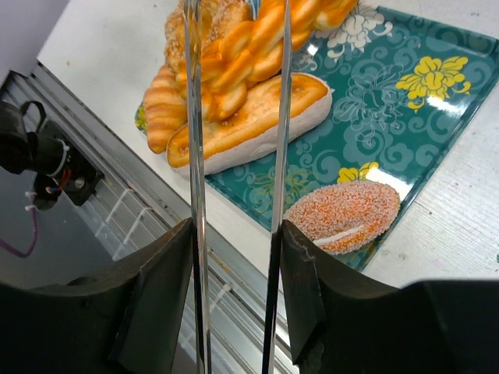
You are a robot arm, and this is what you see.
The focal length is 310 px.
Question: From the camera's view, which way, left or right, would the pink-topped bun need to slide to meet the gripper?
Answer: Left.

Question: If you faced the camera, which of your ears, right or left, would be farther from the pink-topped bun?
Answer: Right.

